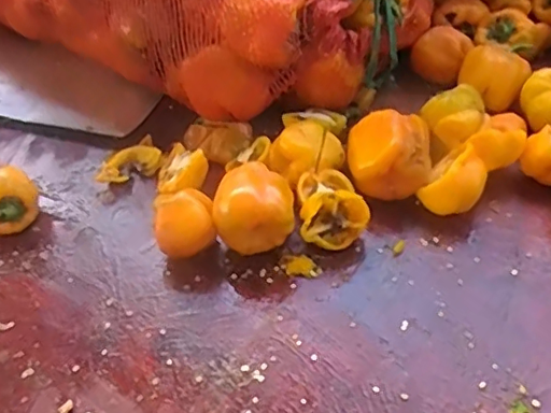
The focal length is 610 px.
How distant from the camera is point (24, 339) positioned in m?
0.491

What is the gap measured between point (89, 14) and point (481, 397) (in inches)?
21.34

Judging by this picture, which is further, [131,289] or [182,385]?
[131,289]

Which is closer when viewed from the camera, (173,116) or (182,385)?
(182,385)

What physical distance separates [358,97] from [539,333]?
32.1 cm

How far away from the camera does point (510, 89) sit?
0.617m

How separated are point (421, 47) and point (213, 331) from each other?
1.301ft

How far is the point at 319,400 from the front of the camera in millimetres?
439

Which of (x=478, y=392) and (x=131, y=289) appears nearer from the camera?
(x=478, y=392)

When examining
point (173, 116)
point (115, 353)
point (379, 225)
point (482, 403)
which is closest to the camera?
point (482, 403)

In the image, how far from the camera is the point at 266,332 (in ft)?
1.578

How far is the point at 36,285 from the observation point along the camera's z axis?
53.1 cm

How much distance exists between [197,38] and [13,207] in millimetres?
236

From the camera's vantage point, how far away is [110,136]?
66.8 cm

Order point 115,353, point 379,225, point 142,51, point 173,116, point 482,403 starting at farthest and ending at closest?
point 173,116 > point 142,51 > point 379,225 > point 115,353 > point 482,403

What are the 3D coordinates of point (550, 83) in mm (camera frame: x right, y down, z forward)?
(263, -118, 594)

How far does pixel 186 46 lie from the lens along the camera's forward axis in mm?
600

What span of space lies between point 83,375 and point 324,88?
364 millimetres

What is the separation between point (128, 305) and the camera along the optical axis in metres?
0.509

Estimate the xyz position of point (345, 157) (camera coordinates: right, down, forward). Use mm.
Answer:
(66, -46, 574)

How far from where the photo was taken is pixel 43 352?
48.2cm

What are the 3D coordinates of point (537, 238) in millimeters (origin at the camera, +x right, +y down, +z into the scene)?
(224, 27, 530)

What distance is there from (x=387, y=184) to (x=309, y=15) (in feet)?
0.574
